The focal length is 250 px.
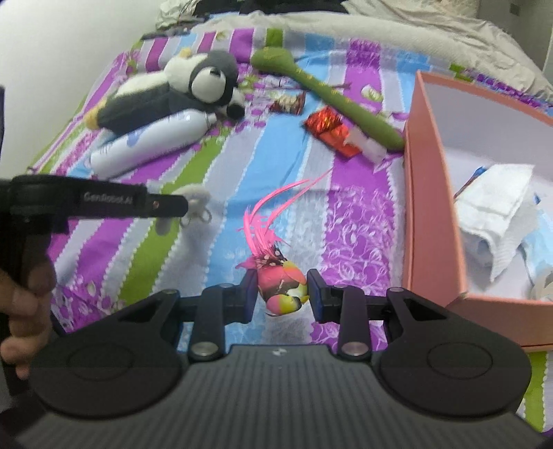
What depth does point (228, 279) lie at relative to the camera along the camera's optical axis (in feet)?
0.81

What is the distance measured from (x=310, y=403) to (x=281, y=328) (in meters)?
0.19

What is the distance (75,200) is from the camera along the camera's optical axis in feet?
0.31

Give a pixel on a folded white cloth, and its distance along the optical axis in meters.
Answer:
(498, 214), 0.181 meters

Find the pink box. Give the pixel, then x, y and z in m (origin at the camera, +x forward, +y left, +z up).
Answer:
[432, 207], at (0.172, -0.116, 0.004)

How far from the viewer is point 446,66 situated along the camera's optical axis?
45.6 cm

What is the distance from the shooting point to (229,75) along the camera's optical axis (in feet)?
1.44

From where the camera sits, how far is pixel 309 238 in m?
0.27

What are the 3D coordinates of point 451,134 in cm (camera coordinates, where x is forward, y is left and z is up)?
(31.8, -26.1, 12.0)

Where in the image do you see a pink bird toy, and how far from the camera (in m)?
(282,287), 0.132 m

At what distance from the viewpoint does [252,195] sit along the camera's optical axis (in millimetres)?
309

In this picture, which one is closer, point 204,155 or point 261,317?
point 261,317

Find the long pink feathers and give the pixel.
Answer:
[273, 214]

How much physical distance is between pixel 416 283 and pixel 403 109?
35.2cm

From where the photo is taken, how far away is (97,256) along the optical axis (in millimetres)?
276

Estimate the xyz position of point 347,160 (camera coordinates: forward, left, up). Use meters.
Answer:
(0.350, -0.094, 0.073)

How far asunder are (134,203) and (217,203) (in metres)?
0.18

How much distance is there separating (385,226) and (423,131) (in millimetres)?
108

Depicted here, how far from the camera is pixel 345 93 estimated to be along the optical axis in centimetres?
43.5

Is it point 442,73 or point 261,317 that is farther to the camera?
point 442,73

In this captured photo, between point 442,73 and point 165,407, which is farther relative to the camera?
point 442,73
